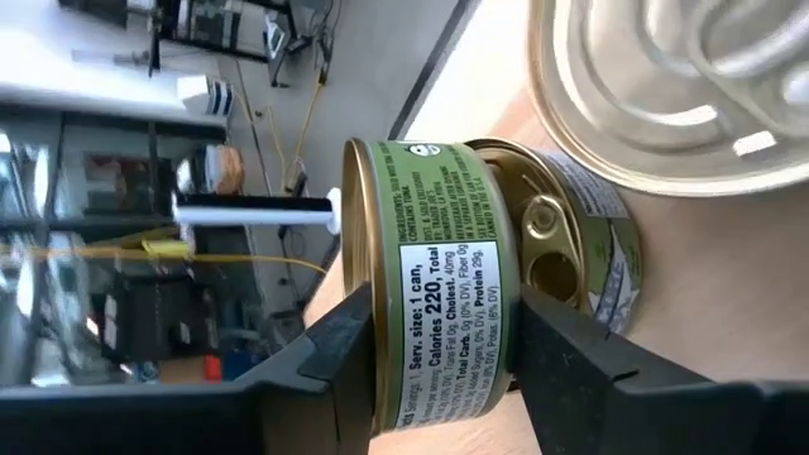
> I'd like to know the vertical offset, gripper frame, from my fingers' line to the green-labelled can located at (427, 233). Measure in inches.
0.9 inches up
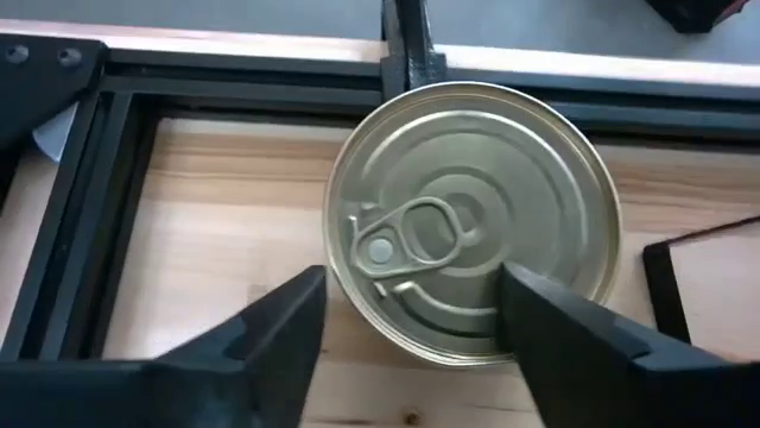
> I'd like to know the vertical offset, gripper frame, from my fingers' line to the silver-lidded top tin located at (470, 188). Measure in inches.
1.0 inches up
